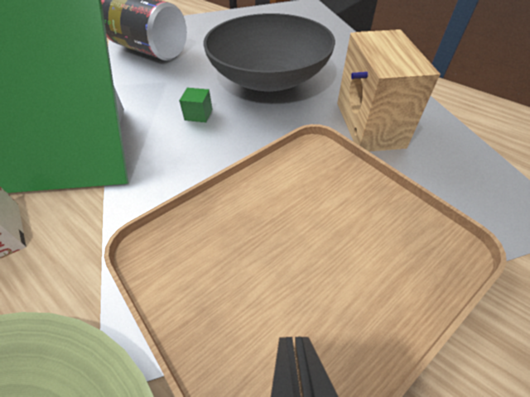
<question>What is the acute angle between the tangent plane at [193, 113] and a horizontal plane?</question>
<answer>90°</answer>
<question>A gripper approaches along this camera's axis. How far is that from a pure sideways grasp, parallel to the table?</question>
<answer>51°</answer>
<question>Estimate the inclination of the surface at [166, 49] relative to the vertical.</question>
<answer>0°</answer>
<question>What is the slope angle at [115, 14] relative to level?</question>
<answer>54°</answer>
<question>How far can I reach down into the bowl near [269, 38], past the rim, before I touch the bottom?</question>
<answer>2 inches</answer>
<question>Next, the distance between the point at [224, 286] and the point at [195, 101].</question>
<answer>8 inches</answer>
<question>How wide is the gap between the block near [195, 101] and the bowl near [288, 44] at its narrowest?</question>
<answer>1 inch</answer>
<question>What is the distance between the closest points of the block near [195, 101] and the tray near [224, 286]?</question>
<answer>3 inches</answer>
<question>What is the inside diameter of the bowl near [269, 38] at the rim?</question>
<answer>6 inches</answer>
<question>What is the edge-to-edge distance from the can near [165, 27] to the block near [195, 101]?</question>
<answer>4 inches</answer>
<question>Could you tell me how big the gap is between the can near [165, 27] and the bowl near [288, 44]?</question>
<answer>3 inches</answer>
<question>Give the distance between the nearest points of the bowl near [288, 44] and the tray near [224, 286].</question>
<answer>2 inches</answer>
